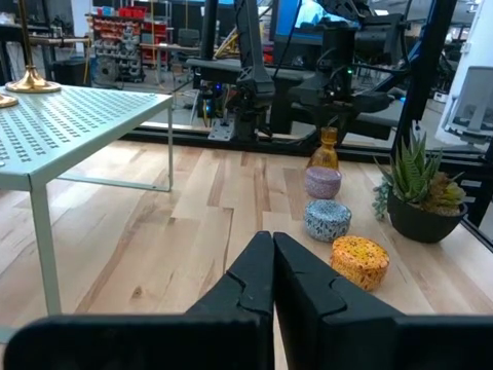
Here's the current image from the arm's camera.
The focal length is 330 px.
Q: Between saying the plant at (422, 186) is on the photo's right and saying it is on the photo's left, which is the mistake, the second or the first?
A: The second.
Q: Going by the picture, should the orange patterned puck be shifted left or right to make it more off-centre?
A: Right.
